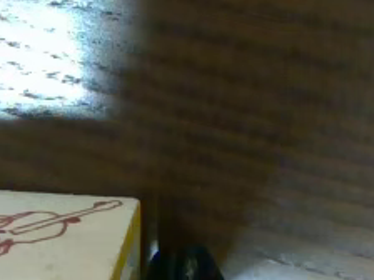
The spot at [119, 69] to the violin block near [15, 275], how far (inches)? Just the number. 1.3
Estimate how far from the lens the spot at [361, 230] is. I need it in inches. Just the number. 3.6
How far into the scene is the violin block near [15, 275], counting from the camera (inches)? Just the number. 2.8
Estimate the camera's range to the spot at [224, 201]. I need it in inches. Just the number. 3.6
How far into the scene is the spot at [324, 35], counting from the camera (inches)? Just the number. 3.1
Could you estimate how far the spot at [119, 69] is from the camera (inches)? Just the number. 3.3
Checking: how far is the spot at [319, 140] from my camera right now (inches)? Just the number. 3.4
